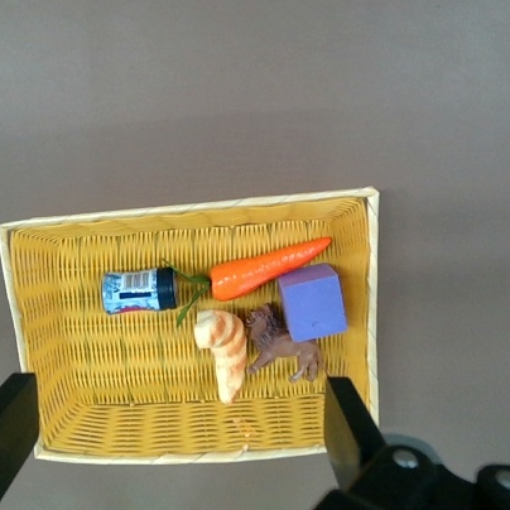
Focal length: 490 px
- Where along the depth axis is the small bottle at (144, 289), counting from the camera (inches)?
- 20.5 inches.
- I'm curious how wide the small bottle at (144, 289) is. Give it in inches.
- 1.6 inches.
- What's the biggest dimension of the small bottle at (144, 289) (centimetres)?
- 7.8 centimetres.
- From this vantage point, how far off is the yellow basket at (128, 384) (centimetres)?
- 58.9 centimetres.
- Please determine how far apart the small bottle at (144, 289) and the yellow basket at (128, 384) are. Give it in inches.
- 5.8 inches.
